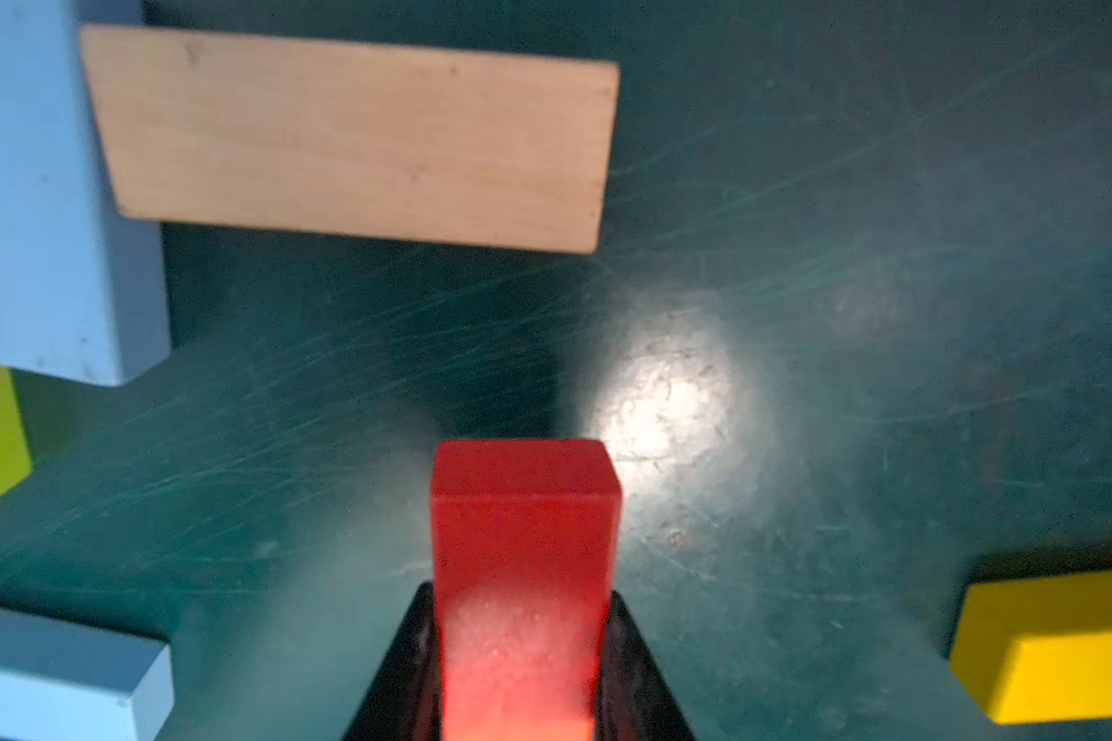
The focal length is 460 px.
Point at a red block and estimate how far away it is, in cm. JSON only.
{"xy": [523, 499], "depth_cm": 7.0}
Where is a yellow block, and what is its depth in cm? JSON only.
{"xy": [1036, 651], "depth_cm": 10.1}
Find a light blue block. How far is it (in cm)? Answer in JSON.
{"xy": [2, 674], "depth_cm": 11.4}
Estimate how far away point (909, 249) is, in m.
0.085
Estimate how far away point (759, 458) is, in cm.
10.2
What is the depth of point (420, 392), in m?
0.099
